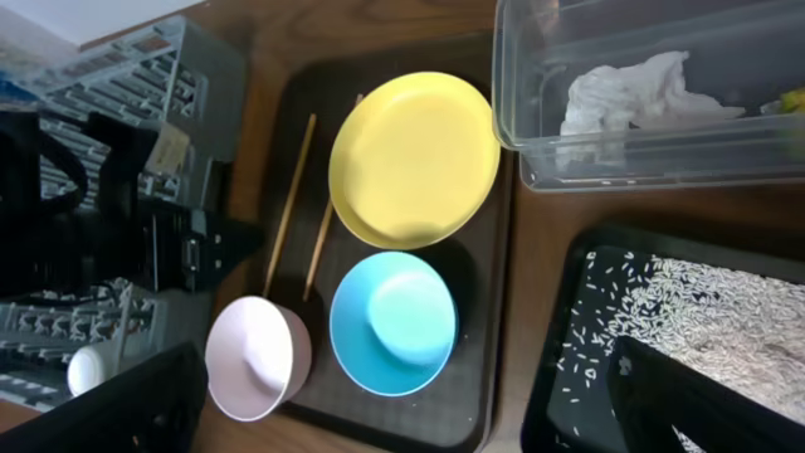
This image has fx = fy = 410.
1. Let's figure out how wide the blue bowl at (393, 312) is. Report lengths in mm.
113 mm.
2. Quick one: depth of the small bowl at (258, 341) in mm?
458 mm.
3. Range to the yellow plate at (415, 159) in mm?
416 mm.
